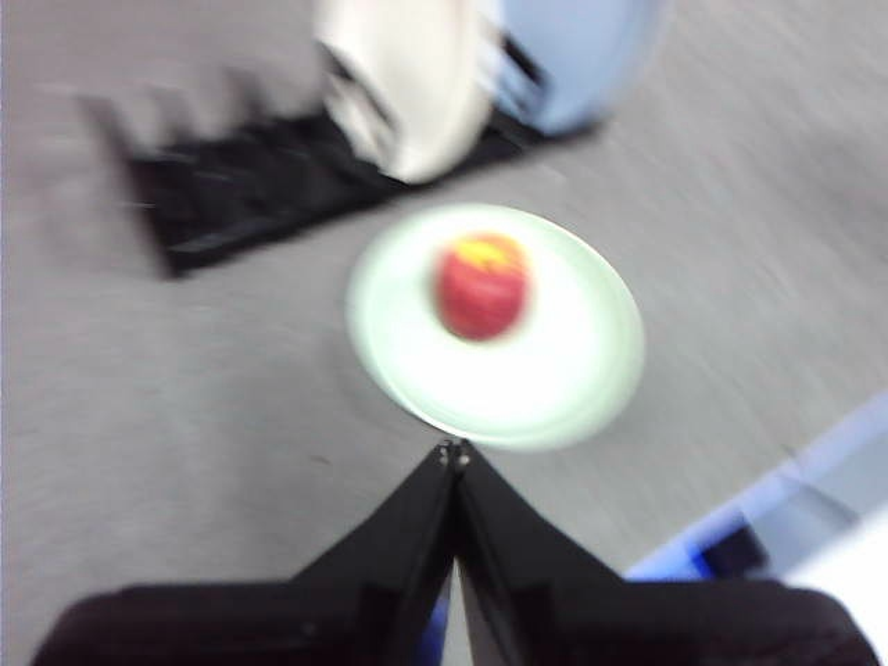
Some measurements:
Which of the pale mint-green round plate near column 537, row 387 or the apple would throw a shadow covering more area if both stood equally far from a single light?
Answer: The pale mint-green round plate.
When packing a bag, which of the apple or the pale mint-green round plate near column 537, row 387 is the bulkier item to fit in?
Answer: The pale mint-green round plate.
